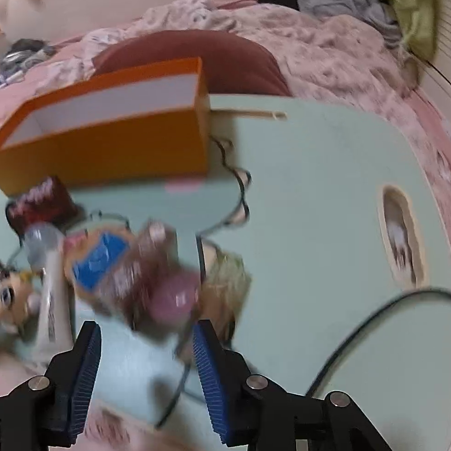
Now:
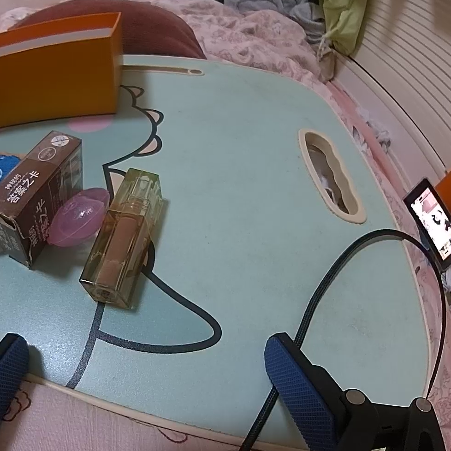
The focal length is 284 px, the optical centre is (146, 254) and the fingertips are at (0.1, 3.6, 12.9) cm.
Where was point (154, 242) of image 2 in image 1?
[235, 316]
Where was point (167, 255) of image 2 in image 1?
[245, 329]
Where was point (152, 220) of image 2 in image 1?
[235, 299]
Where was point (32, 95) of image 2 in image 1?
[127, 158]
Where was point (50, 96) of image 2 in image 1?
[144, 160]
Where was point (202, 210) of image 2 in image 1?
[280, 286]
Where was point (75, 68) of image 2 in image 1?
[165, 136]
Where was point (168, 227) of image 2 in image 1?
[249, 303]
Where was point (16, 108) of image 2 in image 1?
[113, 168]
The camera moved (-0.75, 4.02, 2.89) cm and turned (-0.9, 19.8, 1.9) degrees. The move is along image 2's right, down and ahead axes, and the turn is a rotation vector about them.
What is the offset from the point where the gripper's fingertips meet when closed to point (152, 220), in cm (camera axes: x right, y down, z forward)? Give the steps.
Same point in image 1: (235, 299)
Lens distortion: small
With the camera's turn undone = (235, 299) rotated by (0.9, -19.8, -1.9) degrees = (135, 291)
Parallax in y = 291 - 220 = 71 px
Pixels from centre = 291 - 254 = 37 px
Depth = (focal length * move down - pixels from centre * move ahead) / parallax = (284 * 4.02 - 37 * 2.89) / 71 = (1141.68 - 106.93) / 71 = 1034.75 / 71 = 14.6 cm
Right of the camera = (x - centre x) * depth / focal length = (152 - 146) * 14.6 / 284 = 0.3 cm
Down from the camera = (y - centre y) * depth / focal length = (220 - 254) * 14.6 / 284 = -1.7 cm
From the fingertips = (right, down, depth) - fingertips = (0.3, -1.7, 14.6) - (0.1, 3.6, 12.9) = (0.2, -5.3, 1.7) cm
Would the fingertips close on that exact spot? no
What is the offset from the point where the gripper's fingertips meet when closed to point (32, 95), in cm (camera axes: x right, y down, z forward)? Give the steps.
Same point in image 1: (127, 158)
Lens distortion: too large to triangulate
Depth: about 18.4 cm
Right of the camera: about -9.0 cm
Down from the camera: about -12.5 cm
From the fingertips = (right, down, depth) - fingertips = (-9.0, -12.5, 18.4) - (0.1, 3.6, 12.9) = (-9.1, -16.1, 5.5) cm
Would the fingertips close on that exact spot? no
